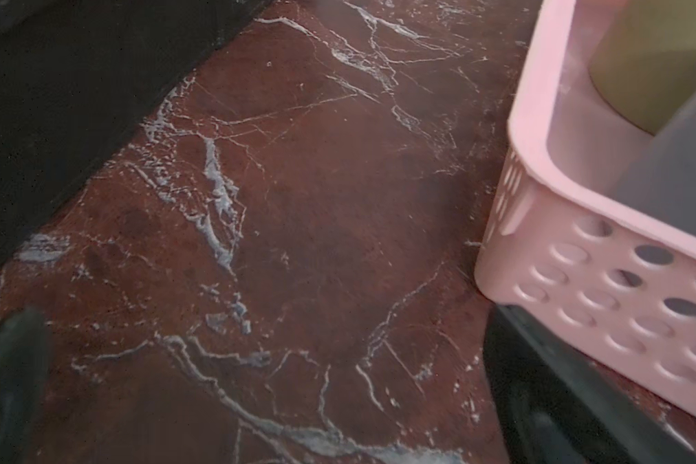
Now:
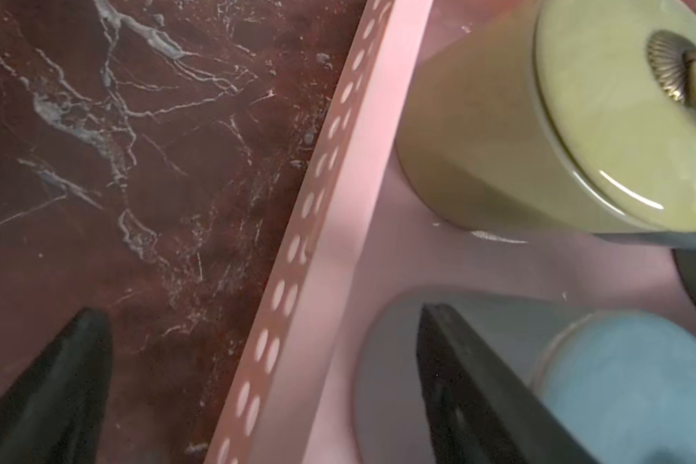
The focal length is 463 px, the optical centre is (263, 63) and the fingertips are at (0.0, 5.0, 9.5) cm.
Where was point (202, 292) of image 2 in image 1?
[458, 154]
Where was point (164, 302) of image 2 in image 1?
[431, 155]
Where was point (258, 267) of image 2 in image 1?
[497, 146]
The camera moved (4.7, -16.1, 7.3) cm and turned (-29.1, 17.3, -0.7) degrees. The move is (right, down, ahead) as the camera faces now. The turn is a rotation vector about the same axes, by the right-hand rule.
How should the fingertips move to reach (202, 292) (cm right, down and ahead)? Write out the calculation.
Same point in image 1: (458, 154)
Lens distortion: small
Without the rotation = (458, 154) rotated by (29.1, -17.3, 0.7) degrees = (309, -85)
Shift in y = -85 - 292 = -377 px
Pixels from centre = -85 - 63 = -148 px
Depth = (focal length * move down - pixels from centre * move ahead) / shift = (463 * (-16.1) - (-148) * 7.3) / (-377) = (-7454.3 - (-1080.4)) / (-377) = -6373.9 / (-377) = 16.9 cm
Right of the camera ≈ -2.2 cm
Down from the camera ≈ 7.9 cm
From the fingertips = (right, down, depth) - fingertips = (-2.2, 7.9, 16.9) - (0.0, 5.0, 9.5) = (-2.2, 2.9, 7.4) cm
Between the fingers? no
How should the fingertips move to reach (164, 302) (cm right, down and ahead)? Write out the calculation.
Same point in image 1: (431, 155)
Lens distortion: small
Without the rotation = (431, 155) rotated by (29.1, -17.3, 0.7) degrees = (285, -85)
Shift in y = -85 - 302 = -387 px
Pixels from centre = -85 - 63 = -148 px
Depth = (focal length * move down - pixels from centre * move ahead) / shift = (463 * (-16.1) - (-148) * 7.3) / (-387) = (-7454.3 - (-1080.4)) / (-387) = -6373.9 / (-387) = 16.5 cm
Right of the camera ≈ -3.5 cm
Down from the camera ≈ 8.0 cm
From the fingertips = (right, down, depth) - fingertips = (-3.5, 8.0, 16.5) - (0.0, 5.0, 9.5) = (-3.5, 3.0, 7.0) cm
Between the fingers? no
